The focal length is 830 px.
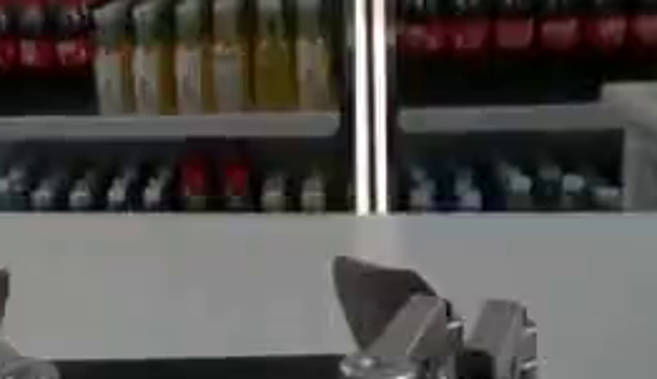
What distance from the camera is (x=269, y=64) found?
1.444 m

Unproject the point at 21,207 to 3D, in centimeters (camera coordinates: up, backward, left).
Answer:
(-3.7, -151.0, 58.2)

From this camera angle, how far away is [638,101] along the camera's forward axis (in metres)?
1.182

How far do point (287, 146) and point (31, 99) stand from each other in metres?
0.504

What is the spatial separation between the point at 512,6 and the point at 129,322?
1.086 meters

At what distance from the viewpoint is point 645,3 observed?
56.70 inches

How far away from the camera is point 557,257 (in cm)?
63.1

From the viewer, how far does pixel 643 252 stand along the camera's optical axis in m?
0.641

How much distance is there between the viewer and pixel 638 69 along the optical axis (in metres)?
1.473

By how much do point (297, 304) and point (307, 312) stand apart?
0.014 meters

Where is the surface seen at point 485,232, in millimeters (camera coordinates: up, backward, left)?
(-30, -671, -113)

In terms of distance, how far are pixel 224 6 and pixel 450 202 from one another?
1.701 feet

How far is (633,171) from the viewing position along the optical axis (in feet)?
4.228

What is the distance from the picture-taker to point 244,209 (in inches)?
58.37

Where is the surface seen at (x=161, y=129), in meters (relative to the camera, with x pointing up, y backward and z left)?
(0.105, -1.437, 0.295)

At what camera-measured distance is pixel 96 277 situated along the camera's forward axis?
1.873 ft

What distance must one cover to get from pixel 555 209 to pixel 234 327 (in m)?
1.068

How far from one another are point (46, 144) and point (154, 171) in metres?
0.262
